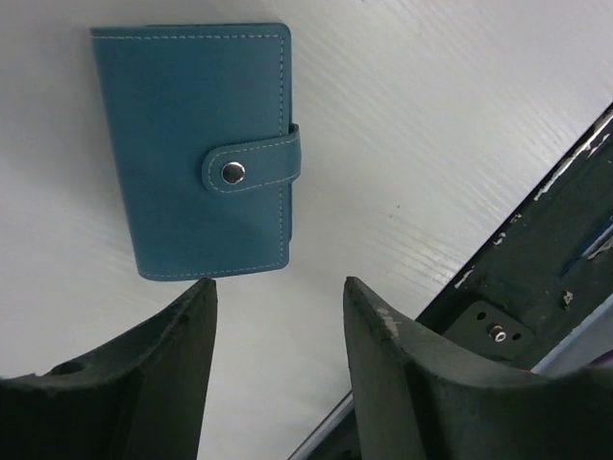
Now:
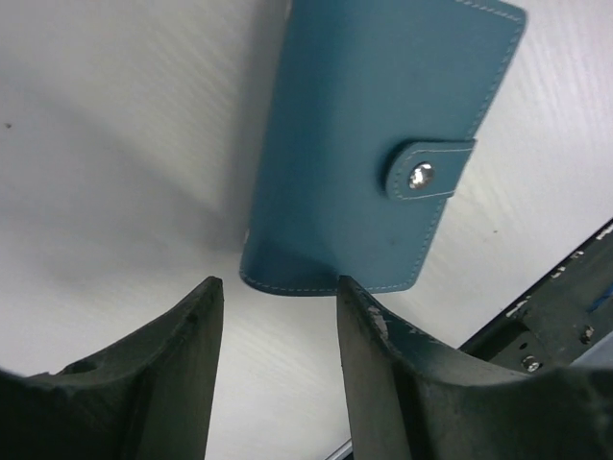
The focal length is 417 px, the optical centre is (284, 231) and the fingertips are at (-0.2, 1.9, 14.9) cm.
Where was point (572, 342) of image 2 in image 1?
[551, 309]
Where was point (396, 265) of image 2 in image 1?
[263, 248]
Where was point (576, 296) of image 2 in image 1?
[535, 260]
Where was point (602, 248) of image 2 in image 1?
[547, 208]
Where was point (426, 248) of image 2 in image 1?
[285, 230]
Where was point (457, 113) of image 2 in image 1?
[258, 117]
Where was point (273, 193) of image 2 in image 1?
[138, 202]
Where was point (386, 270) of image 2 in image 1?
[255, 249]
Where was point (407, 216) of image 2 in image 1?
[251, 206]
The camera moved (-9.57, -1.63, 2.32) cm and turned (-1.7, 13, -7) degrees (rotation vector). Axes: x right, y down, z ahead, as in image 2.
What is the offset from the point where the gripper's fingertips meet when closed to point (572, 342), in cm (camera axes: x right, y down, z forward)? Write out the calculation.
Same point in image 1: (551, 309)
Lens distortion: small
Corrected for the turn = (551, 309) rotated by (1.7, -13, 7) degrees = (423, 312)
Shift in x = 423 - 572 = -149 px
Pixels from centre = 423 - 284 = 139 px
Depth = (focal length * move right - pixels from centre * move ahead) / shift = (417 * (-9.57) - 139 * 2.32) / (-149) = (-3990.69 - 322.48) / (-149) = -4313.17 / (-149) = 28.9 cm
Right of the camera ~ 20.2 cm
Down from the camera ~ 7.8 cm
From the fingertips = (right, down, depth) - fingertips = (20.2, 7.8, 28.9) - (-0.2, 1.9, 14.9) = (20.4, 5.9, 14.0) cm
Would the fingertips close on that exact spot? no
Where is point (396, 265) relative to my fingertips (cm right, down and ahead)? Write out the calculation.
Same point in image 1: (263, 248)
Lens distortion: small
Corrected for the turn = (263, 248) rotated by (1.7, -13, 7) degrees = (164, 227)
Shift in x = 164 - 396 = -232 px
Pixels from centre = 164 - 284 = -120 px
Depth = (focal length * move right - pixels from centre * move ahead) / shift = (417 * (-9.57) - (-120) * 2.32) / (-232) = (-3990.69 - (-278.4)) / (-232) = -3712.29 / (-232) = 16.0 cm
Right of the camera = (x - centre x) * depth / focal length = (396 - 284) * 16.0 / 417 = 4.3 cm
Down from the camera = (y - centre y) * depth / focal length = (265 - 231) * 16.0 / 417 = 1.3 cm
From the fingertips = (right, down, depth) - fingertips = (4.3, 1.3, 16.0) - (-0.2, 1.9, 14.9) = (4.5, -0.6, 1.1) cm
Would the fingertips close on that exact spot? maybe
